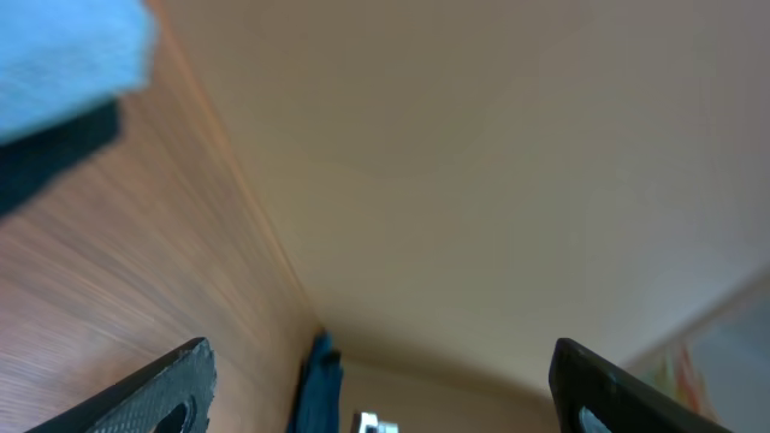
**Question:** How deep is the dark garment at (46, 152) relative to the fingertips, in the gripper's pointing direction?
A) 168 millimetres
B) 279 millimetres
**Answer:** A)

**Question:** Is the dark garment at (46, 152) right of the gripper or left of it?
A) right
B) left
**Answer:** B)

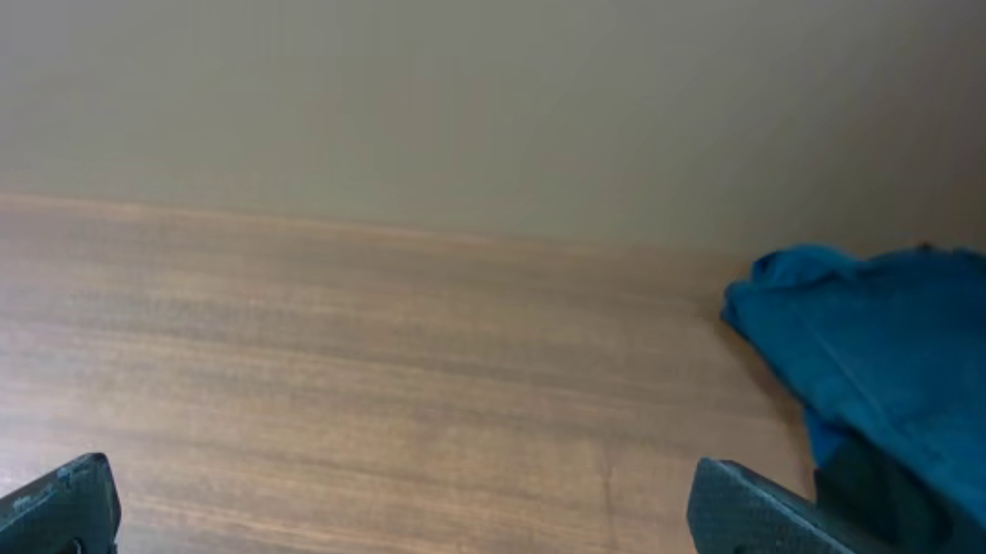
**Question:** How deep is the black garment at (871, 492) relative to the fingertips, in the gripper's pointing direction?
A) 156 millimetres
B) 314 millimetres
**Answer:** A)

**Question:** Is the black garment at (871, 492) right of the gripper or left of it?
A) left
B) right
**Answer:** B)

